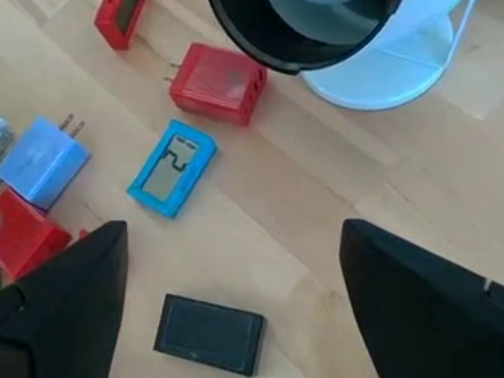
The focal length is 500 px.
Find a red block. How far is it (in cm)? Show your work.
Pixel: (216, 80)
Edge pixels: (176, 72), (260, 95)
Apparent size = √((260 - 176)² + (95 - 72)²) = 87 px
True size ≈ 6.2 cm
Depth = focal length · true size / apparent size = 500 · 6.2 / 87 = 35.6 cm
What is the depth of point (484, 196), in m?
0.293
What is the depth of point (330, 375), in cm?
28.1
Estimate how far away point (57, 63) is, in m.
0.433
